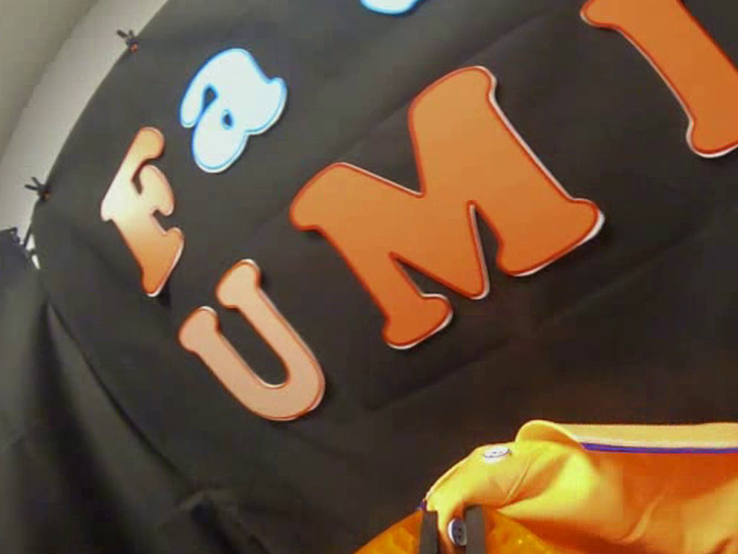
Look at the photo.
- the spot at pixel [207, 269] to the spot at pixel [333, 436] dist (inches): 18
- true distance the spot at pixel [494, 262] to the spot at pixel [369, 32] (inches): 19
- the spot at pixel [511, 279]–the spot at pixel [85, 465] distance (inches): 43
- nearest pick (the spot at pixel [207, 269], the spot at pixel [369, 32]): spot at pixel [369, 32]
